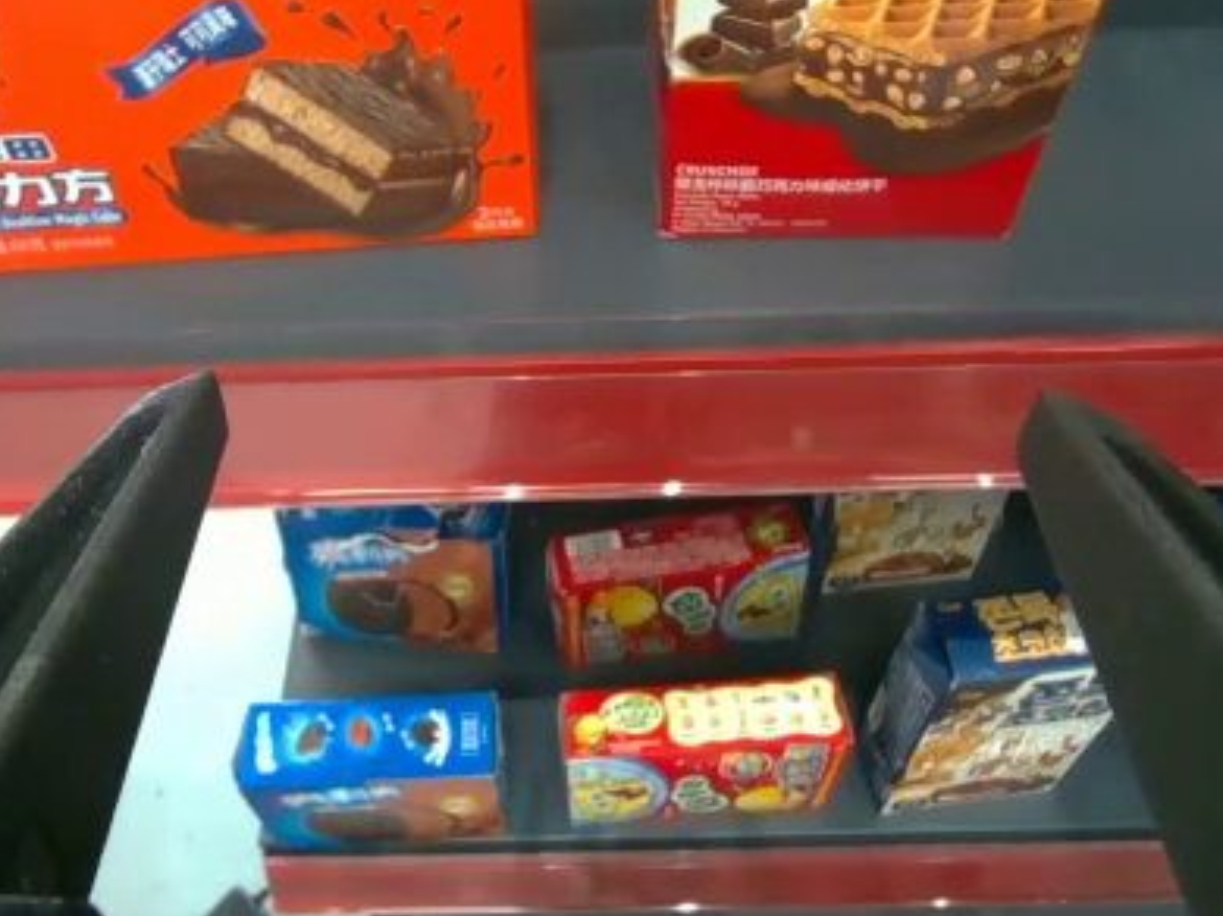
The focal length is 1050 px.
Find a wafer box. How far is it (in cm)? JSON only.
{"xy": [876, 23], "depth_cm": 22.6}
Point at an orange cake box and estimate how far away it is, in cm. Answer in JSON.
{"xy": [133, 83], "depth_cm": 23.3}
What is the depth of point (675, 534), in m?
0.534
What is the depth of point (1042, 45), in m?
0.231
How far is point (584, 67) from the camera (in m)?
0.324
